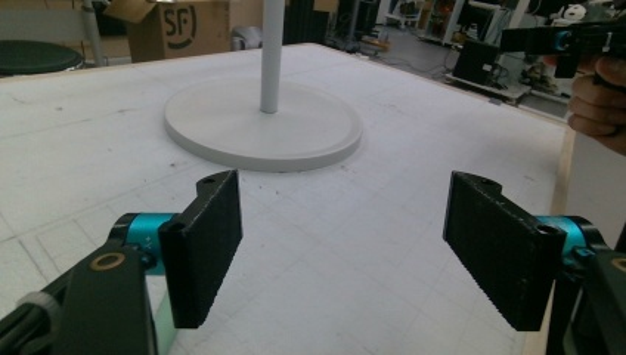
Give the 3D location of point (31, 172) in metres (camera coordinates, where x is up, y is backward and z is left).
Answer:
(0.003, -0.229, 0.203)

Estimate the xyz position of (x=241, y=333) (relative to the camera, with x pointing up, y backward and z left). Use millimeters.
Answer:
(-76, -154, 35)

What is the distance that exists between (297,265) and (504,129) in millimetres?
388

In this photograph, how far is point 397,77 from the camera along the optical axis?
0.58 metres

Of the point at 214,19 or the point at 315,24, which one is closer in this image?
the point at 214,19

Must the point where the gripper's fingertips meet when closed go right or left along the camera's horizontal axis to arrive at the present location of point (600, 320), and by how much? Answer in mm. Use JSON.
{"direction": "right", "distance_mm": 41}

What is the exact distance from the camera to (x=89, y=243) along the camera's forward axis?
7.27 inches

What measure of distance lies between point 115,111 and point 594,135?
0.50 m

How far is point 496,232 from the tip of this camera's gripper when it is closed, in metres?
0.05

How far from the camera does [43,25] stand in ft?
4.96

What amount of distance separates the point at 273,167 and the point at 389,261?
121 millimetres

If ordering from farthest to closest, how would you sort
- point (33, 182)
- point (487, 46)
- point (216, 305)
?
point (487, 46) → point (33, 182) → point (216, 305)

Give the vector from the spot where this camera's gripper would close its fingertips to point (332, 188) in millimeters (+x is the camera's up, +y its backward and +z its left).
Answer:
(-2, -152, -7)

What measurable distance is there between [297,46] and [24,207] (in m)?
0.57

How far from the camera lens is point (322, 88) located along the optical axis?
475 millimetres

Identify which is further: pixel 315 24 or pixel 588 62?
pixel 315 24

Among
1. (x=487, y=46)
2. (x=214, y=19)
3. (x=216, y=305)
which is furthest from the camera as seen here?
(x=487, y=46)

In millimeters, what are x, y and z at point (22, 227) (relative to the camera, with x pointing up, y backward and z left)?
(-29, -188, 171)

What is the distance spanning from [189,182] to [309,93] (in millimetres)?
216

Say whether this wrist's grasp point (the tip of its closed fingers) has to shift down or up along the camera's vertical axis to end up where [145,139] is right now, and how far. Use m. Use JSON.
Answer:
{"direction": "up", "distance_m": 0.041}

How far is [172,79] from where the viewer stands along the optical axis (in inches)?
16.45

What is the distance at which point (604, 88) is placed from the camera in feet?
1.01

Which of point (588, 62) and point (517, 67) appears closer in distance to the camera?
point (588, 62)

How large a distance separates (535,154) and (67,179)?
47.5cm

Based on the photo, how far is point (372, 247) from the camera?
0.22 m

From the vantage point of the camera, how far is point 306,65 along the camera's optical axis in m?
0.56

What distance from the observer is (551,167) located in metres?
0.36
